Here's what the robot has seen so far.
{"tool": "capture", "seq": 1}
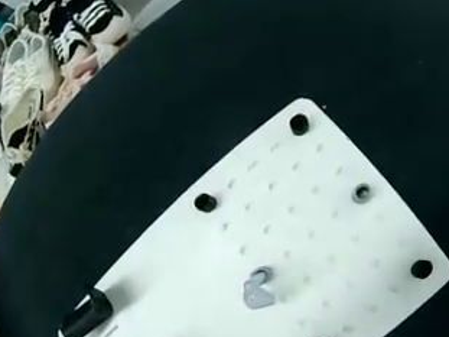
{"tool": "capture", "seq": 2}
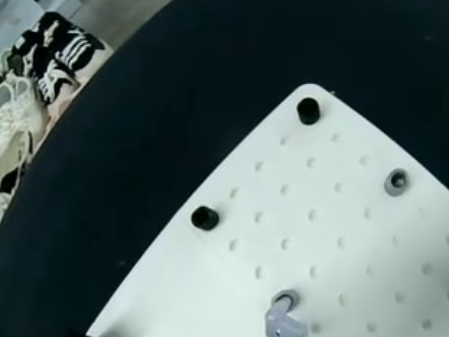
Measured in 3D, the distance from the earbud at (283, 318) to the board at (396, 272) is 2.4 inches.
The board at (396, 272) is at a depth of 4.8 inches.
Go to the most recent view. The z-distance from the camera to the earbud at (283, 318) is 4.2 inches.
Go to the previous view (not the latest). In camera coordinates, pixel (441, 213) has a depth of 6.3 inches.
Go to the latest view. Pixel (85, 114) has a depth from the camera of 10.1 inches.
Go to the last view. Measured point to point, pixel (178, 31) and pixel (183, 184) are 5.7 inches apart.
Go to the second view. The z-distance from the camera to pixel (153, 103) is 8.9 inches.
